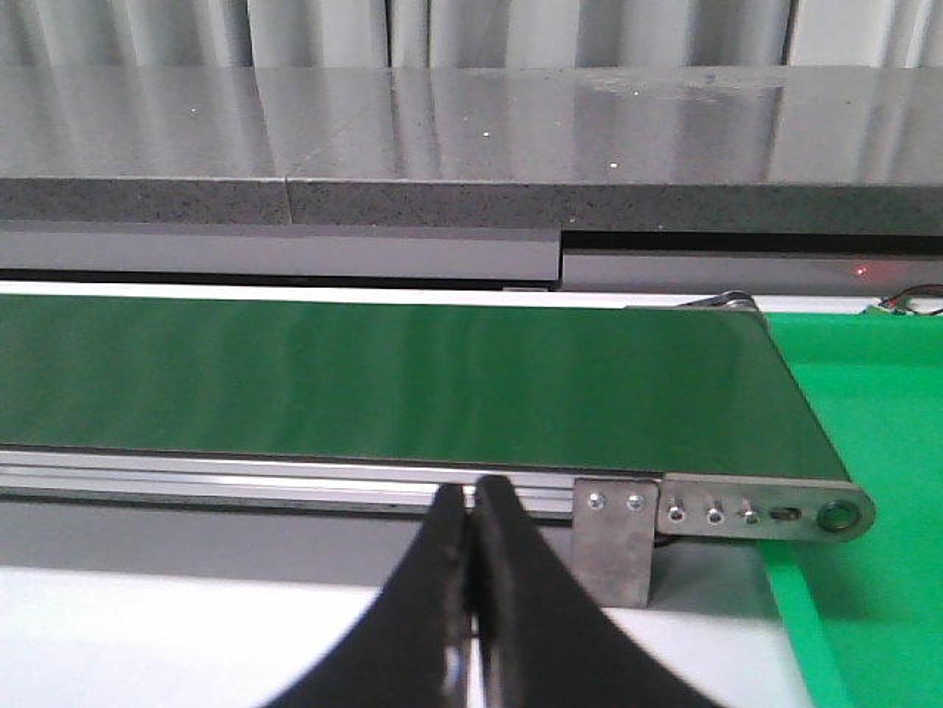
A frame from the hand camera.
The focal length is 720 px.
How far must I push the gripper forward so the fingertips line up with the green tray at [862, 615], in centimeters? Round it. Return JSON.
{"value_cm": 15}
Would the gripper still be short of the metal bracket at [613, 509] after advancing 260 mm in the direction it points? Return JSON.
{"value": false}
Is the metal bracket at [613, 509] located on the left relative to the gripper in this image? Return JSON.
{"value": false}
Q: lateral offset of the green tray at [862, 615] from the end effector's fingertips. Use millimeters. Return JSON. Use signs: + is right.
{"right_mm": 163}
